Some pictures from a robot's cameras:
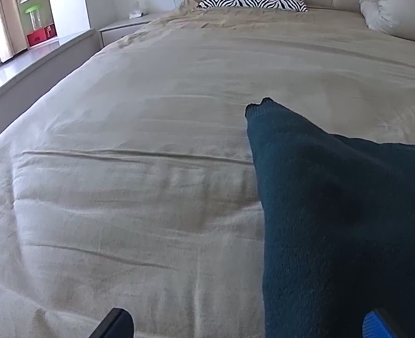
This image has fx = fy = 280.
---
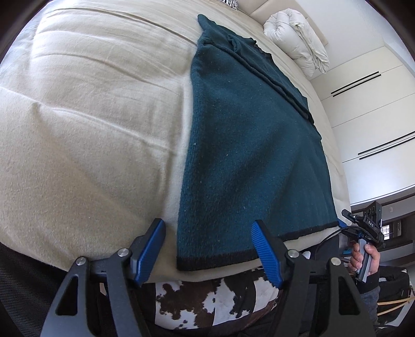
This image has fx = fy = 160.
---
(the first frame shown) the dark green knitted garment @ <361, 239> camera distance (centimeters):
16.8
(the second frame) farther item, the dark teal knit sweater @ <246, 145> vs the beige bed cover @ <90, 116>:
dark teal knit sweater
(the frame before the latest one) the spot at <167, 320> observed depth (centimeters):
18.2
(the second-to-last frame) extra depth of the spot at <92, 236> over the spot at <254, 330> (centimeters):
7.8
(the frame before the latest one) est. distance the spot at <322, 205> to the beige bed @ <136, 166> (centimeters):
21.1
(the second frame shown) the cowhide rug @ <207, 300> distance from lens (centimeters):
16.7
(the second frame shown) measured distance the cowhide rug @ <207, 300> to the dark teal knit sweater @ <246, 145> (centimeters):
20.7
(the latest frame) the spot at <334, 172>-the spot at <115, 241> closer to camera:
spot at <115, 241>
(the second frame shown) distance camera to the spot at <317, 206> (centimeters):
27.1
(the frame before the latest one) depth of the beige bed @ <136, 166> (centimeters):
31.7
